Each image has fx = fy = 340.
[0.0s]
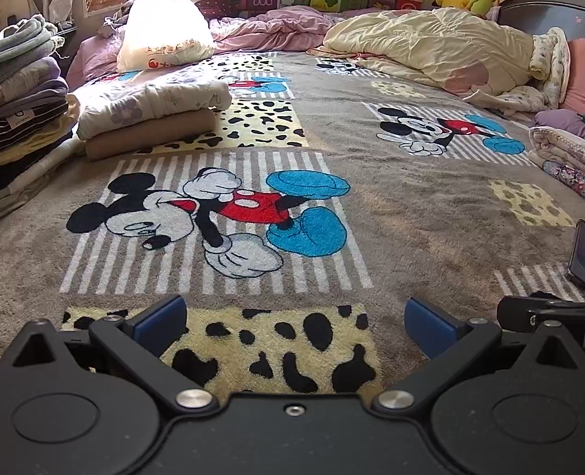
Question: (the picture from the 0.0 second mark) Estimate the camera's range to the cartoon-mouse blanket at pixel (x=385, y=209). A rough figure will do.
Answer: ~44 cm

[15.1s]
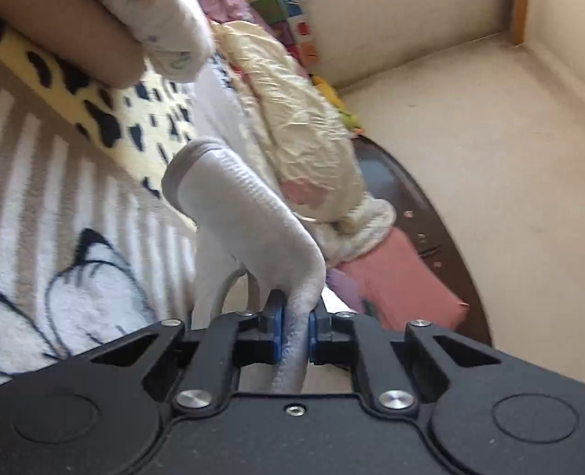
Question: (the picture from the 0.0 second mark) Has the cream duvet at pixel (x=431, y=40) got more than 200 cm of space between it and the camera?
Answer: nope

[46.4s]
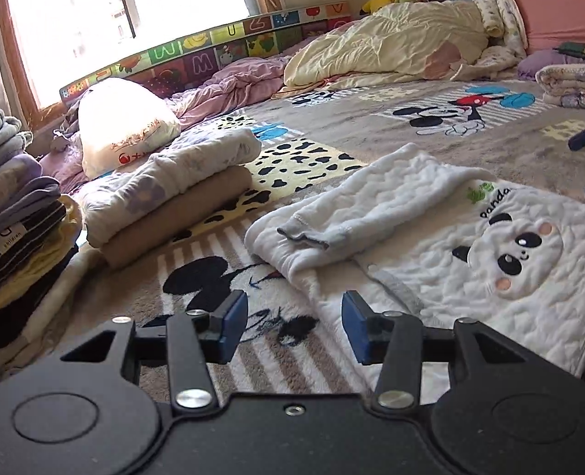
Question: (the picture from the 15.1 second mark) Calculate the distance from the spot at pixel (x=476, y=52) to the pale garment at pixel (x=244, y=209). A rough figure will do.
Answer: ~244 cm

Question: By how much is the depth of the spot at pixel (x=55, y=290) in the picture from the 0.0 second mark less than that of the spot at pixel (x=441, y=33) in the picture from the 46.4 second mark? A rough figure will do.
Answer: 61 cm

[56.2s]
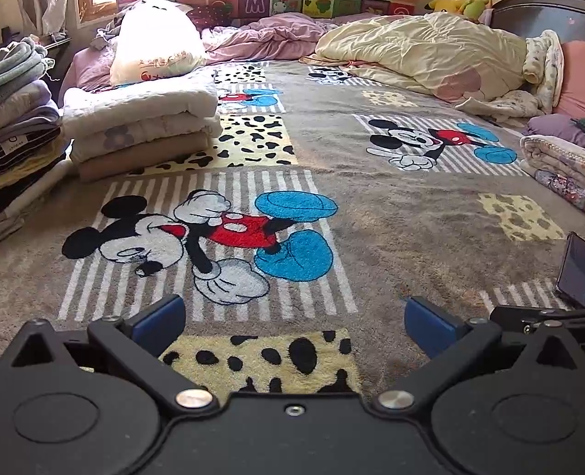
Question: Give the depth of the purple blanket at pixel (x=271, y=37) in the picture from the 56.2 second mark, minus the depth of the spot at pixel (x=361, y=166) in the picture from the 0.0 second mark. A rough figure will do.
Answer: 78 cm

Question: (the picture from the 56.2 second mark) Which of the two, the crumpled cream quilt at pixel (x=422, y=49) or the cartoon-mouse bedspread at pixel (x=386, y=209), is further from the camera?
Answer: the crumpled cream quilt

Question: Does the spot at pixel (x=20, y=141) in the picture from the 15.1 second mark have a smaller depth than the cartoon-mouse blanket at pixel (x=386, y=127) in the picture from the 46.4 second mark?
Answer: yep

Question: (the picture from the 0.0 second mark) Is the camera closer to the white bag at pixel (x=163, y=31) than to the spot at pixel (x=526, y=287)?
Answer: nope

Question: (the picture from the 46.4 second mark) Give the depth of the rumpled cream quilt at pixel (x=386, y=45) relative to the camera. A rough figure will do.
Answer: ~97 cm

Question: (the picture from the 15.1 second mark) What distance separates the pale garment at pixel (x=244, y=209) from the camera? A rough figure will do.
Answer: ~13 cm

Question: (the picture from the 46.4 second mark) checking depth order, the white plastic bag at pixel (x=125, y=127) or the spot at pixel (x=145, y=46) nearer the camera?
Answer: the white plastic bag at pixel (x=125, y=127)

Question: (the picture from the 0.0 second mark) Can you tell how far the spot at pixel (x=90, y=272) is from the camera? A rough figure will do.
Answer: ~32 cm

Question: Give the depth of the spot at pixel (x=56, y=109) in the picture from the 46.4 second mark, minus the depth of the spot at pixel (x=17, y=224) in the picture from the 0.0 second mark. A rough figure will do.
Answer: 101 cm

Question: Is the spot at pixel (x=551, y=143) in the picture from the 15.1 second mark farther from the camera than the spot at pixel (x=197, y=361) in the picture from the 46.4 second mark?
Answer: yep

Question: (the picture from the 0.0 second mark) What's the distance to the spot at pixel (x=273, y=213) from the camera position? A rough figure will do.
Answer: ~42 cm

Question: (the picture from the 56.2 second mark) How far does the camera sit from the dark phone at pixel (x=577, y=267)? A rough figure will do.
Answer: ~37 cm

